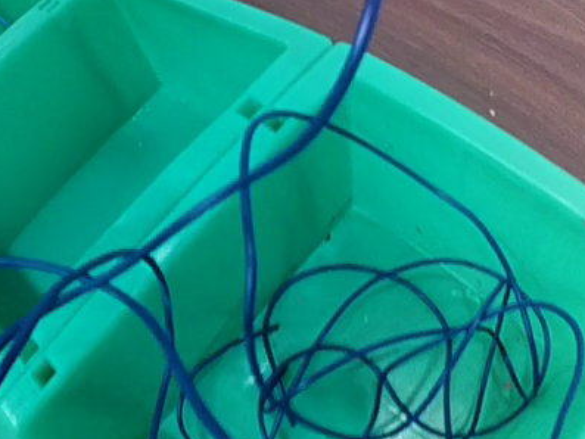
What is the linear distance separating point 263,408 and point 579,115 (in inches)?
7.78

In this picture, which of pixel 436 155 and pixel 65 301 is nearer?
pixel 65 301

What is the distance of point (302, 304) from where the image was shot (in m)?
0.187

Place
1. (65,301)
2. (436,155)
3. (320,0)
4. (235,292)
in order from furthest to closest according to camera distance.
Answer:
(320,0) → (235,292) → (436,155) → (65,301)

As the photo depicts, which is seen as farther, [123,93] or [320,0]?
[320,0]

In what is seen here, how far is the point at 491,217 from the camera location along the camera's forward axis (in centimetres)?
13.7

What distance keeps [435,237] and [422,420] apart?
65 mm

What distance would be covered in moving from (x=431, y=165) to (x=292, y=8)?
169 mm

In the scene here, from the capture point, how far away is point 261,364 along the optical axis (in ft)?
0.586

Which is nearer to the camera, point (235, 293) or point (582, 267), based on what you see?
point (582, 267)

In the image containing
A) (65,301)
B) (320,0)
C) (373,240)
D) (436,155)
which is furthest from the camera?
(320,0)

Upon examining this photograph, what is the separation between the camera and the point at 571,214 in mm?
112

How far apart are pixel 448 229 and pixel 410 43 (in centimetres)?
12.7

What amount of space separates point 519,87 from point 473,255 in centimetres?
11.3

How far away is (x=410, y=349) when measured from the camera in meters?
0.175

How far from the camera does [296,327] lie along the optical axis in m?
0.183

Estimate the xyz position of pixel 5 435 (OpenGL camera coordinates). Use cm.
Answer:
(-7.6, -5.7, -10.8)

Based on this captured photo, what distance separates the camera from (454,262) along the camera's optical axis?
17.5cm

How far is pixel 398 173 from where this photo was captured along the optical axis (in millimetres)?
161

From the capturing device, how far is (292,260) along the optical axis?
0.185 meters

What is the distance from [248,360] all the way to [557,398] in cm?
10.9

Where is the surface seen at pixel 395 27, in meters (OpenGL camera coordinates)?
(0.057, 0.103, -0.254)

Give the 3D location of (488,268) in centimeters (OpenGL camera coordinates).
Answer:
(6.6, -1.5, -16.0)
